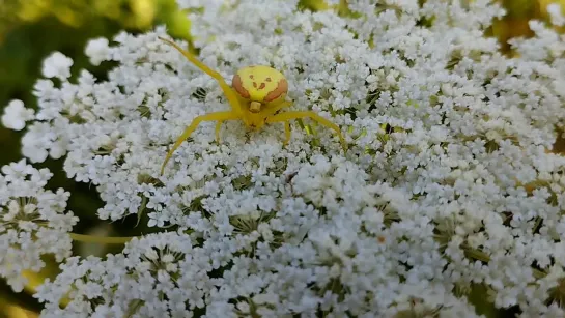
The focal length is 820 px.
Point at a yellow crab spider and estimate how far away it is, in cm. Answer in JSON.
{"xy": [250, 102], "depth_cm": 8.9}
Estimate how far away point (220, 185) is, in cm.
8.7
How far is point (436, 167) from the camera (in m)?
0.086
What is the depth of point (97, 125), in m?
0.093
